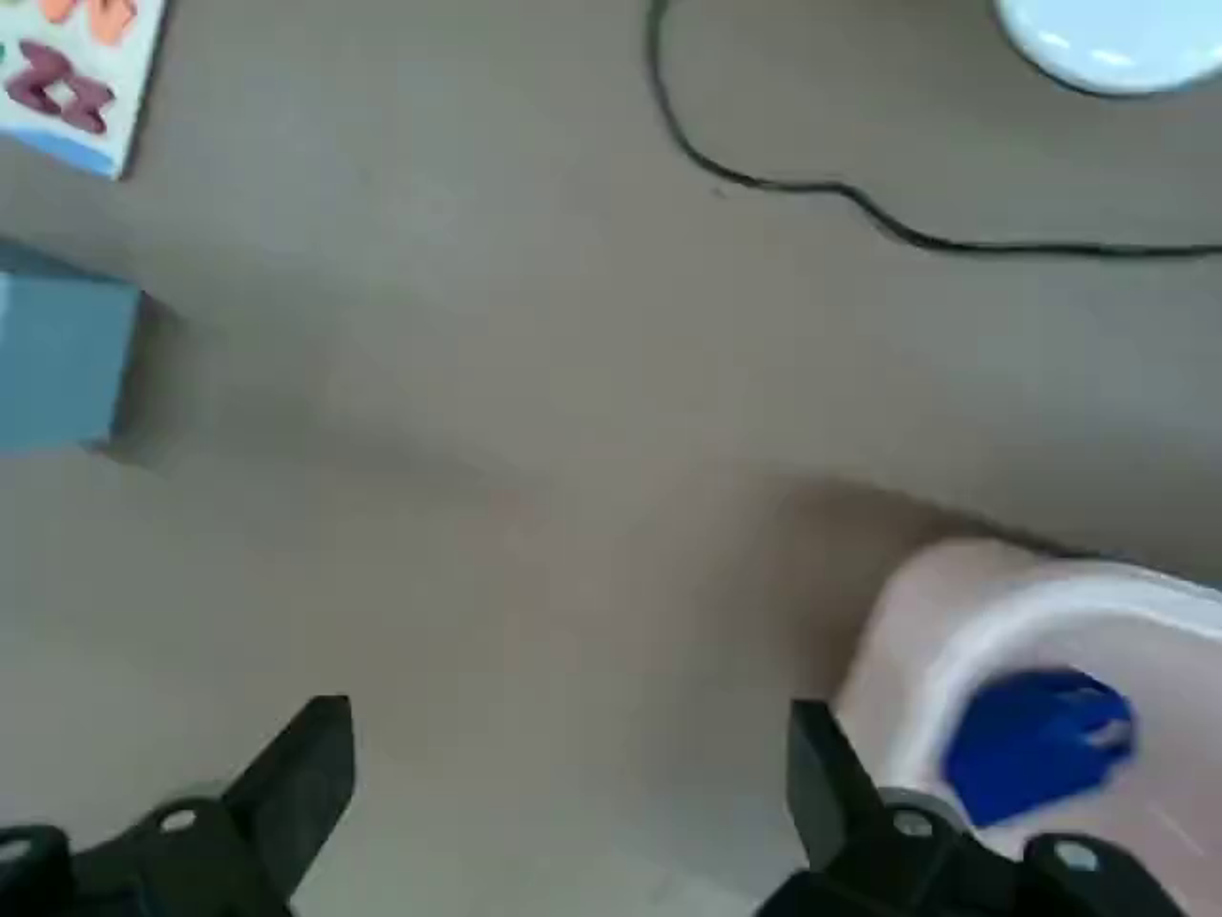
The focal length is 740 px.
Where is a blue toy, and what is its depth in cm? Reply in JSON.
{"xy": [1041, 736], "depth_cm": 38.2}
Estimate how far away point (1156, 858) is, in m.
0.39
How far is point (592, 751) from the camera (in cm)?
43.0
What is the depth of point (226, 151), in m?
0.39
